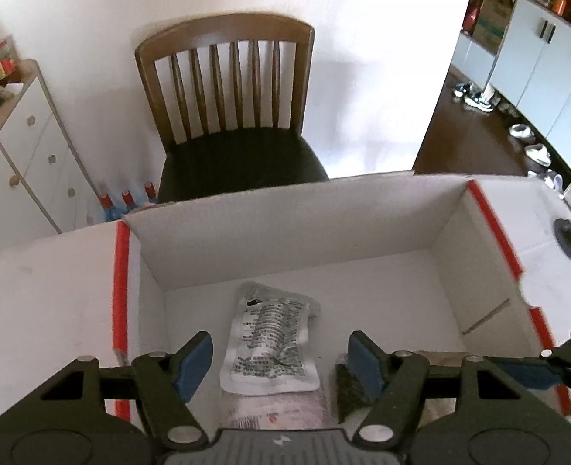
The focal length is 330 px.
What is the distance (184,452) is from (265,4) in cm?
90.7

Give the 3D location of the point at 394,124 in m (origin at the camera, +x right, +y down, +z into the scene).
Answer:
(0.370, -0.373, 1.048)

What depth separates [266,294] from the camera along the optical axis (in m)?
0.281

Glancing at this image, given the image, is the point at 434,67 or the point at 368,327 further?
the point at 434,67

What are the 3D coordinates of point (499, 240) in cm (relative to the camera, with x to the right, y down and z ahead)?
(15.1, 0.2, 19.7)

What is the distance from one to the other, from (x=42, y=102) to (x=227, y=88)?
1.774 ft

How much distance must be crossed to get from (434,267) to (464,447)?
0.270 m

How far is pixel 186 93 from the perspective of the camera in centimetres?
86.1

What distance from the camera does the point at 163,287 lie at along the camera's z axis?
0.286m

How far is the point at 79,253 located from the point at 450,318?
37.9 cm

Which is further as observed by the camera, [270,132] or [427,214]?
[270,132]

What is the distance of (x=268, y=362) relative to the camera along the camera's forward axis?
0.232 metres

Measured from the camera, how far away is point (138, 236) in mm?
228

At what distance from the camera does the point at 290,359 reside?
23.6 centimetres

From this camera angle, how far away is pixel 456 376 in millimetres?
81

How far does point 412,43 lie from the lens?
2.553 feet

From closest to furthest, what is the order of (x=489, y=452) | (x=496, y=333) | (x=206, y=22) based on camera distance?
1. (x=489, y=452)
2. (x=496, y=333)
3. (x=206, y=22)

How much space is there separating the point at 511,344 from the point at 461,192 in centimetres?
12.7

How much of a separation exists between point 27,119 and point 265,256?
75.4cm

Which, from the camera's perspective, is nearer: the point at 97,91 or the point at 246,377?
the point at 246,377

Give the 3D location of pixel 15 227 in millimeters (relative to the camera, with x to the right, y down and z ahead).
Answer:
(-565, -26, 519)

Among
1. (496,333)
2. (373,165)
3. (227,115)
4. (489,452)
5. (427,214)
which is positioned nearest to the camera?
(489,452)

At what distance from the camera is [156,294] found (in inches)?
10.38
